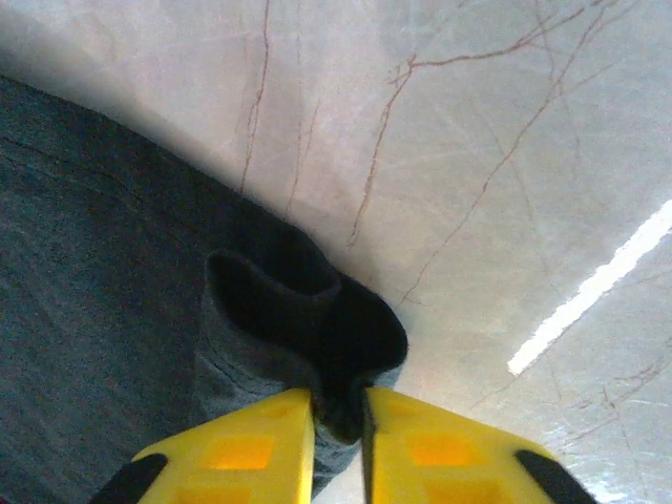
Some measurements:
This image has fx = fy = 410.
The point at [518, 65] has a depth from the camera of 62 mm.
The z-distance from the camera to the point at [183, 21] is 75 mm.
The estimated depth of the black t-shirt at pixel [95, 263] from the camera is 114 mm.
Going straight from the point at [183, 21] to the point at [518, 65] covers 59 mm.
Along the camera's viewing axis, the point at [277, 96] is 77 mm out.
